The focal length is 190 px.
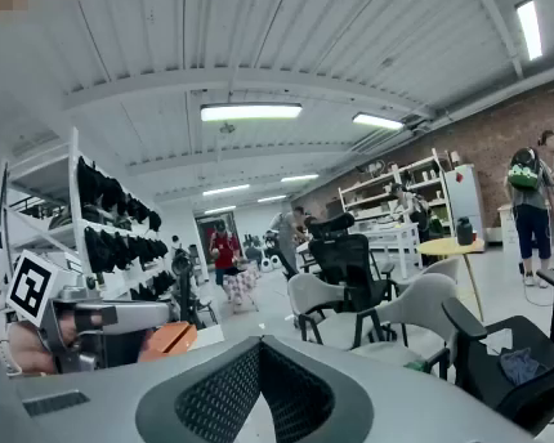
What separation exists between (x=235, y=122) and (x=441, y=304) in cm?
310.9

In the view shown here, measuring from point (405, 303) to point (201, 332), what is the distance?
104.7 centimetres

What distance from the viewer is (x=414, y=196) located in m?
2.93

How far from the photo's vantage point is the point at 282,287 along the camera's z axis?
3.64 m

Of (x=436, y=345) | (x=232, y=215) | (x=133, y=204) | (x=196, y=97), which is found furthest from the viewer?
(x=232, y=215)

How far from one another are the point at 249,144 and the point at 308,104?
137.4 cm

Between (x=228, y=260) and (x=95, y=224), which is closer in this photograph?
(x=95, y=224)

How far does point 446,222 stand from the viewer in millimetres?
2946

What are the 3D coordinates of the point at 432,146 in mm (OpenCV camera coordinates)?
(3201, -1605, 3359)

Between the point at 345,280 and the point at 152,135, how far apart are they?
9.925 feet

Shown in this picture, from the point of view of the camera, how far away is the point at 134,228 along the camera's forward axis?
6.425ft

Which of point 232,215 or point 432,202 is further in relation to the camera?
point 232,215

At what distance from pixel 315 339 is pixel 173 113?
9.183 ft

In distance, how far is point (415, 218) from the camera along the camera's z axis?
291.2cm

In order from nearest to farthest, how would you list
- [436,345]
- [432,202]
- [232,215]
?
1. [436,345]
2. [432,202]
3. [232,215]

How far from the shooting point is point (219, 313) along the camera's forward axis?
2.88 m

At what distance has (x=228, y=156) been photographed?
11.670ft

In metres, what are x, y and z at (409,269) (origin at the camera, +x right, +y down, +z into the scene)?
(2.202, 0.765, 2.843)

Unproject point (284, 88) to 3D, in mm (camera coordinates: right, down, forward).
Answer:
(92, -1534, 2031)

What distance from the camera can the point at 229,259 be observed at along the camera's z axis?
114.74 inches

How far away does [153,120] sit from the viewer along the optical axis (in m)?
2.09

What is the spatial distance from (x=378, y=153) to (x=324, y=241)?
4288mm

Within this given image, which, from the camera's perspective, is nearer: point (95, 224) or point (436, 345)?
point (95, 224)
